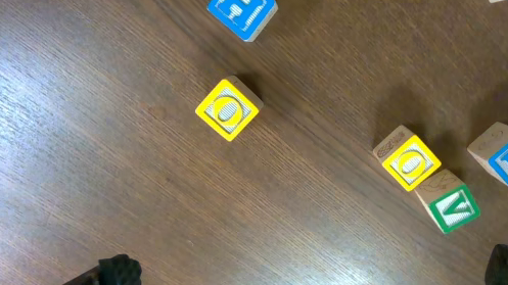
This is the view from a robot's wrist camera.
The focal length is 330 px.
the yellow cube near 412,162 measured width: 4.0 cm
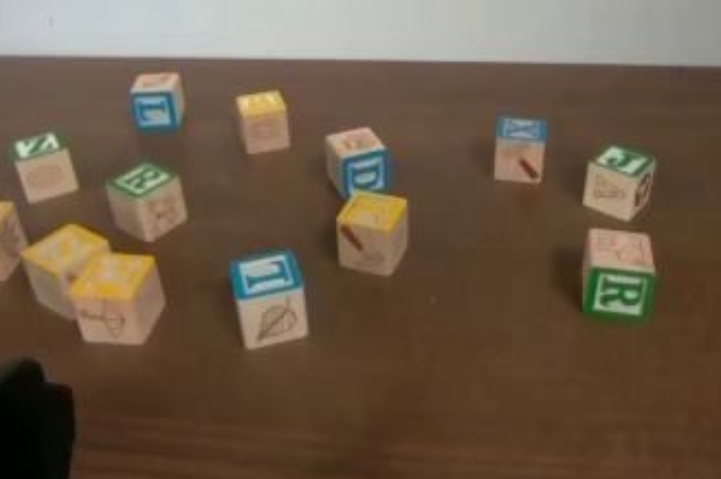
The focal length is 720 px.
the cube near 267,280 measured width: 2.8 cm
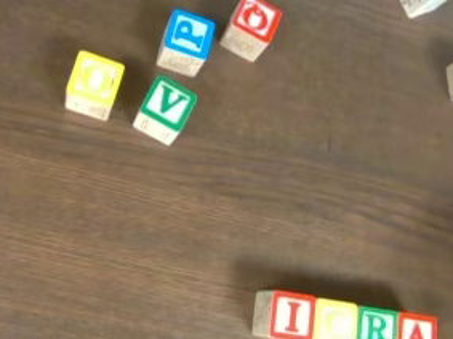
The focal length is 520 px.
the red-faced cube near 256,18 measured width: 3.1 cm
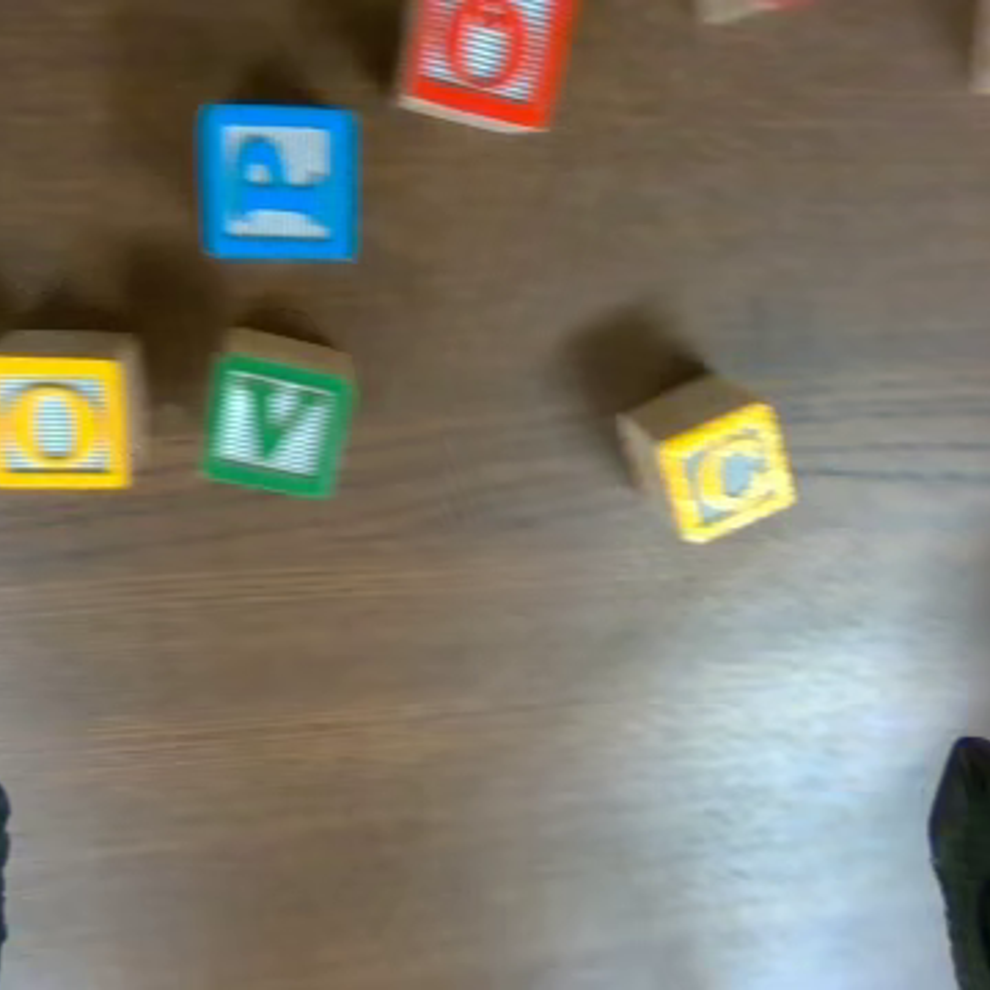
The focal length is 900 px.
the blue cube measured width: 3.2 cm
